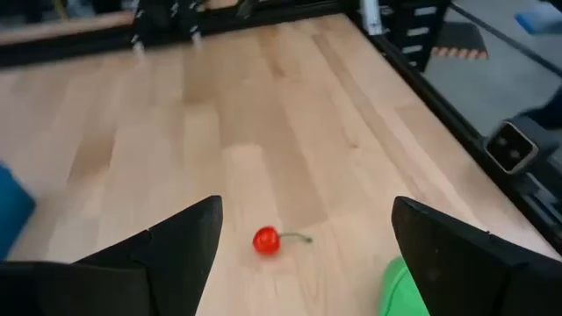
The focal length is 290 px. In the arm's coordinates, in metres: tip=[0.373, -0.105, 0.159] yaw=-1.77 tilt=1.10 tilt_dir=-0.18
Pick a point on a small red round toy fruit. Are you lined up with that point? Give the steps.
Small red round toy fruit: at (268, 237)
Spot straight below the gripper: below the picture
Offset right in the picture: about -0.032 m
Offset up in the picture: about 0.064 m
Picture right, in the arm's axes = (cos(yaw), sin(yaw)) = (cos(-1.77), sin(-1.77)) = (-0.198, -0.980)
Picture up, in the arm's axes = (-sin(yaw), cos(yaw)) = (0.980, -0.198)
Move = offset right * picture right + offset up * picture up = -0.032 * (-0.198, -0.980) + 0.064 * (0.980, -0.198) = (0.069, 0.019) m
Target = tip + move = (0.373, -0.105) + (0.069, 0.019) = (0.442, -0.086) m
Length of the move = sqrt(0.069^2 + 0.019^2) = 0.072 m
Lined up (within 0.02 m)? 0.072 >= 0.02, so no
